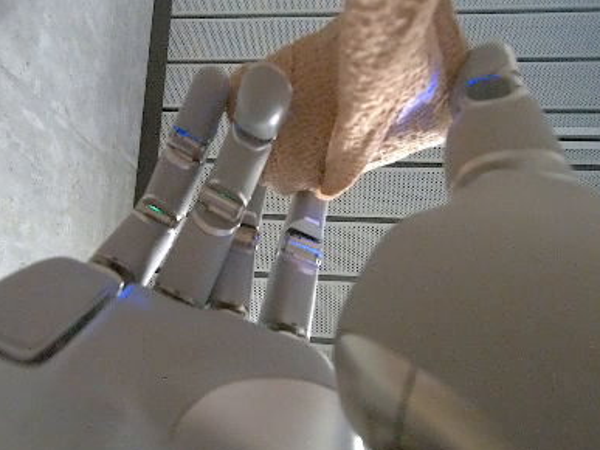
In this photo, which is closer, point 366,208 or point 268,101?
point 268,101

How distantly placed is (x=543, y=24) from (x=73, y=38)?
5.687 ft

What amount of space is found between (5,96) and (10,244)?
10.96 inches

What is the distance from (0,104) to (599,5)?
2.104 m

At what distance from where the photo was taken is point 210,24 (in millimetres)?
1435

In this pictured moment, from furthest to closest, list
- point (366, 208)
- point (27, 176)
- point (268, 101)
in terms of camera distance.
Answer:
point (366, 208), point (27, 176), point (268, 101)

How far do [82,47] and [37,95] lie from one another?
0.851 feet

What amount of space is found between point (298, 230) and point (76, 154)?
38.56 inches

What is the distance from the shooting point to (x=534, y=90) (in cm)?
148.8

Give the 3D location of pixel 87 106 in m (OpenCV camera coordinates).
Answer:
(-0.618, -0.318, 0.920)

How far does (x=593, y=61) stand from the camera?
5.028 ft

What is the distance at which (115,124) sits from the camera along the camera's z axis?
3.600 ft

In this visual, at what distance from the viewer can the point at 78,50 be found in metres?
0.869

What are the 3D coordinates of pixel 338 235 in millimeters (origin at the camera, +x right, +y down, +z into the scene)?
(133, 36, 1325)

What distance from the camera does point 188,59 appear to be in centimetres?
139.8

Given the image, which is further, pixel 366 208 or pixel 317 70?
pixel 366 208

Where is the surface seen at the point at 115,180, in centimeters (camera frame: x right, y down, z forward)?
(-63.9, -14.1, 110.6)

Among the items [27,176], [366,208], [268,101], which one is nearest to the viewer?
[268,101]

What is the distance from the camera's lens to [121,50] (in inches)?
44.39

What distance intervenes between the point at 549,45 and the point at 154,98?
1.588 meters

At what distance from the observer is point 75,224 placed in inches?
34.40

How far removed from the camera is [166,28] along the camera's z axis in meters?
1.414
